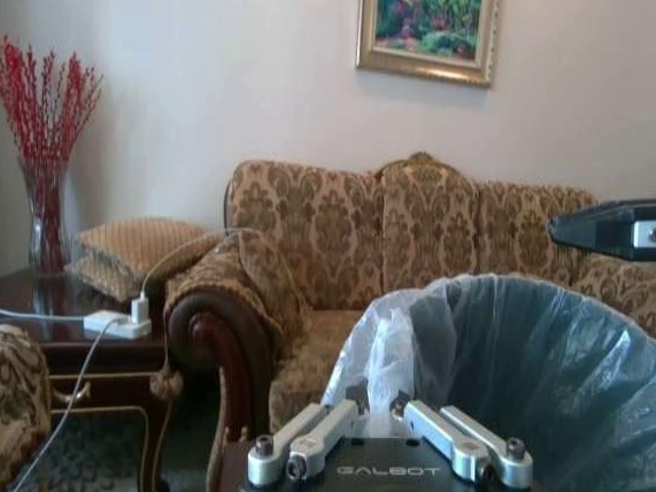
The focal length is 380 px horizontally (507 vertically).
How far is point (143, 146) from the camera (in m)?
1.89
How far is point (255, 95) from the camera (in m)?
1.97
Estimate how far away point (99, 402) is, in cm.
126.1
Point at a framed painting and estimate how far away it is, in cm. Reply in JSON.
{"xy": [430, 35], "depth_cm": 209.9}
